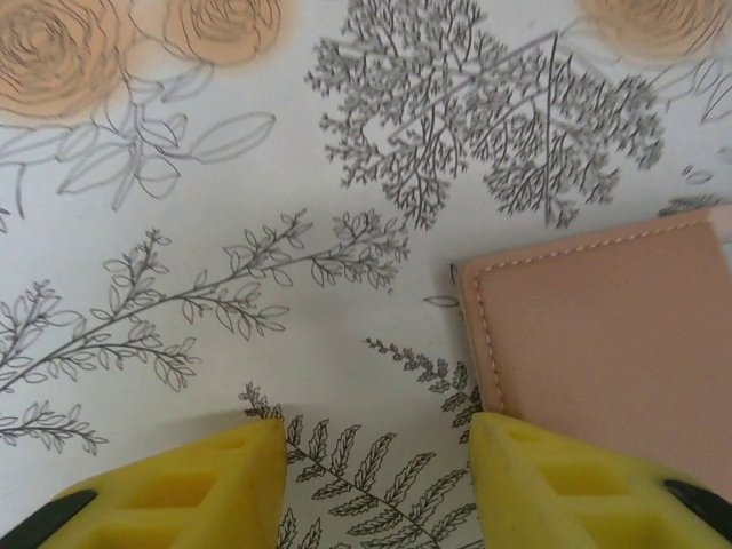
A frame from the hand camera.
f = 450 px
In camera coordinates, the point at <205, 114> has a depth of 10 cm.
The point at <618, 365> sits 10 cm from the camera.
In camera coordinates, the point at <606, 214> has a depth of 11 cm.
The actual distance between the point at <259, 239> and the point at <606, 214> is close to 8 cm.
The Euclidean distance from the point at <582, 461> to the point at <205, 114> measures 10 cm.
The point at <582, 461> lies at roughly 7 cm from the camera.
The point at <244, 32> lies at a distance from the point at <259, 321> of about 7 cm.
